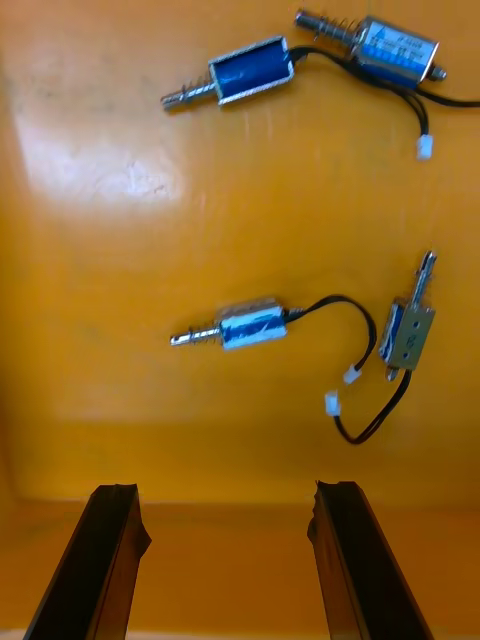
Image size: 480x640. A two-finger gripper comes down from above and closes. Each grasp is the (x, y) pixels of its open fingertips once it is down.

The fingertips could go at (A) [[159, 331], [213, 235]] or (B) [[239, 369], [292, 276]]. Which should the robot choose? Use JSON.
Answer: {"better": "B", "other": "slips"}

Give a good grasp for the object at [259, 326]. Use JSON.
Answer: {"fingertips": [[215, 288], [235, 362]]}

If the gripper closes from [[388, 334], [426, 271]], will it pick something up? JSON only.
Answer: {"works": false, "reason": "too_narrow"}

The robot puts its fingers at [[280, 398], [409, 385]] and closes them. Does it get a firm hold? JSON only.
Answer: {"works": false, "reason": "misses"}

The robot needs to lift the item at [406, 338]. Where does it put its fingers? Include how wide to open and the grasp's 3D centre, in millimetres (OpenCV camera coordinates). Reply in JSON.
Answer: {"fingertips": [[366, 302], [444, 312]], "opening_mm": 37, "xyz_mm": [81, -1, 182]}

